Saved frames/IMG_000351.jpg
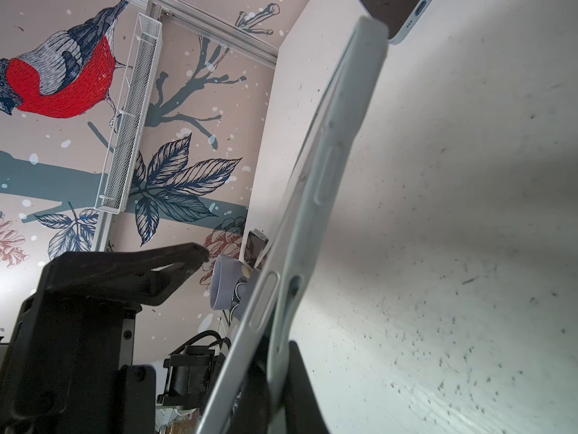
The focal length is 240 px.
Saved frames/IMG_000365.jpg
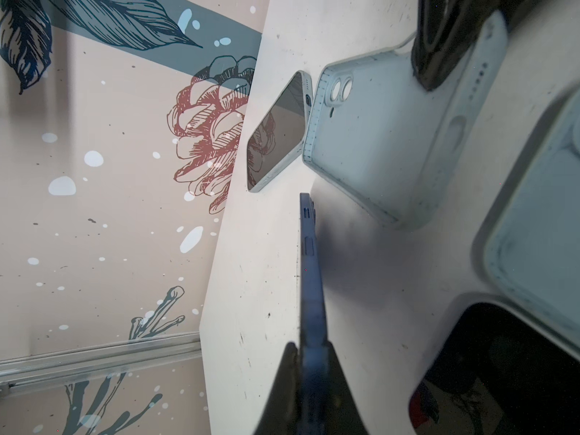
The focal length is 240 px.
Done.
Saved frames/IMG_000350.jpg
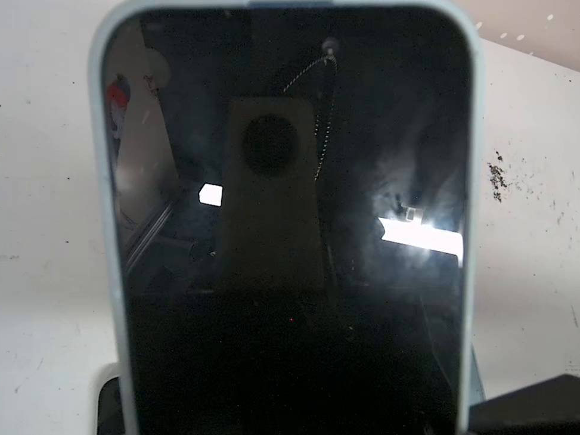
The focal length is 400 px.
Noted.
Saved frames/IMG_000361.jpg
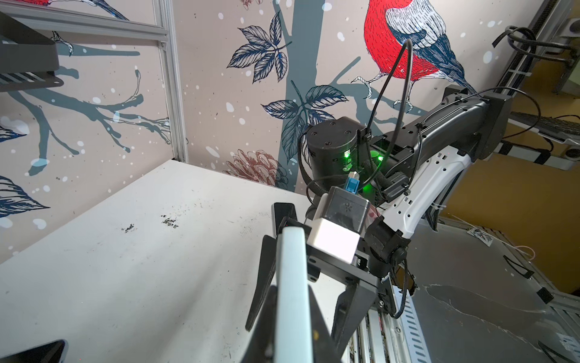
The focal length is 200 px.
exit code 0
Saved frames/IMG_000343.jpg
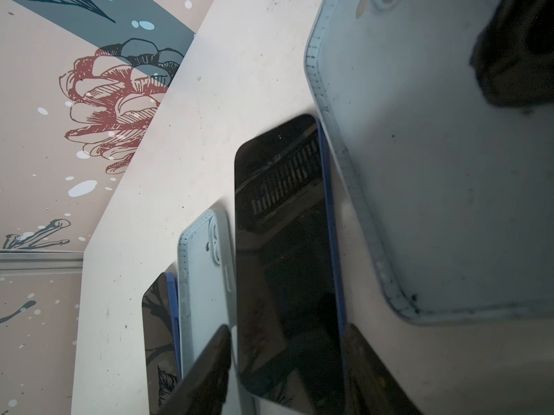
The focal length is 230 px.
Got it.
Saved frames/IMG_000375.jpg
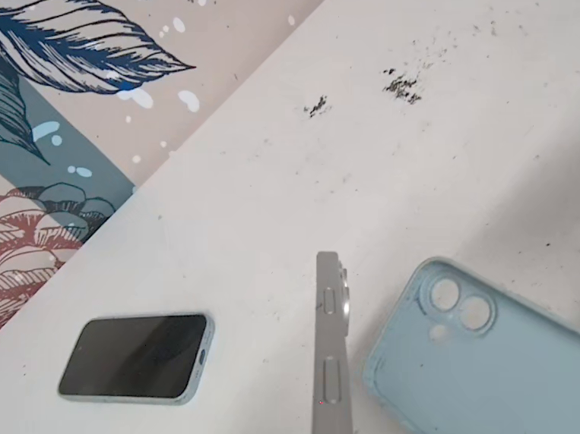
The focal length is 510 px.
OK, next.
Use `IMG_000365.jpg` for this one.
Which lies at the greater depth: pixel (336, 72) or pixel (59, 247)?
It's pixel (59, 247).
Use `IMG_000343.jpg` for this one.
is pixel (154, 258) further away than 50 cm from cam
no
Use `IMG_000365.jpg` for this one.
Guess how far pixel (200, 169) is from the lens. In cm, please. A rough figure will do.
It's 45 cm away.
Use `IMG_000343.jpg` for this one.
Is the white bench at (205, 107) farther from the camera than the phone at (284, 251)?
yes
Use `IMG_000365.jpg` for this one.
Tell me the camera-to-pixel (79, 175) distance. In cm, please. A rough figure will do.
Maybe 40 cm.
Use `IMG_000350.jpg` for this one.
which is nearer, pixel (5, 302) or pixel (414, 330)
Closer: pixel (414, 330)
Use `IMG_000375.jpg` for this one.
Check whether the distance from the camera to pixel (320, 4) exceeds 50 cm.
yes
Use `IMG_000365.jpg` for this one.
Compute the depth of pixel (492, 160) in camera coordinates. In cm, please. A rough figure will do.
Depth: 10 cm.
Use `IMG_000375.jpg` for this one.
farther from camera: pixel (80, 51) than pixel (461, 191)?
yes
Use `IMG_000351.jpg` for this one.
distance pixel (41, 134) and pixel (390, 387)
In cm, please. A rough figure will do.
About 85 cm, straight-line.
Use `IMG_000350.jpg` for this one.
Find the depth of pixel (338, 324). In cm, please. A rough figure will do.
Approximately 9 cm.
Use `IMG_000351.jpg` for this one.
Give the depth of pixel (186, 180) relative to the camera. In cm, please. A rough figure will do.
Pixel (186, 180) sits about 71 cm away.
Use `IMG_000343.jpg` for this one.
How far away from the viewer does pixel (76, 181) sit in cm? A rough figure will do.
It's 46 cm away.
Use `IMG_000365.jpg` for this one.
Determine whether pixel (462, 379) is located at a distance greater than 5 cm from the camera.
yes
